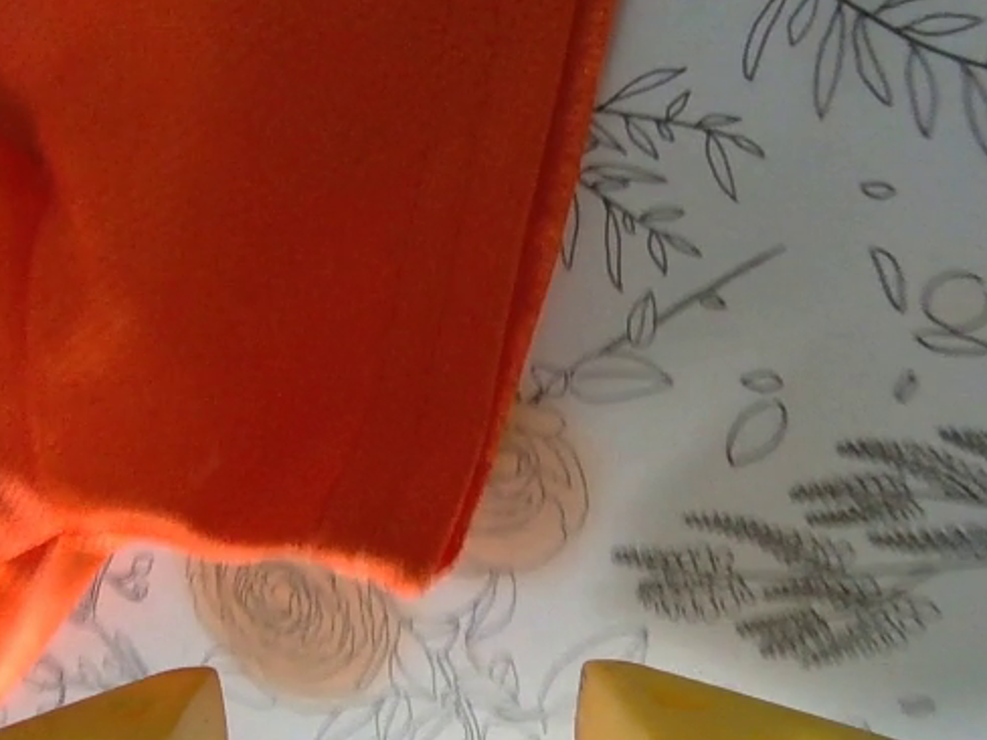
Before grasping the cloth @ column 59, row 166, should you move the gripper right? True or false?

false

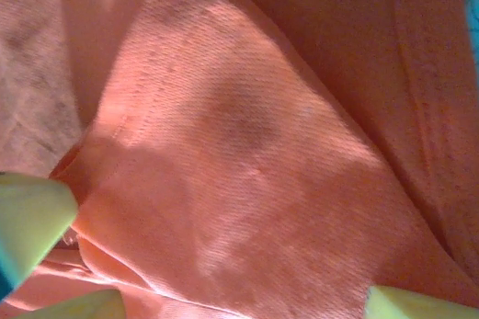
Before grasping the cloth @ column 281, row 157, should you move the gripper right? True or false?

true

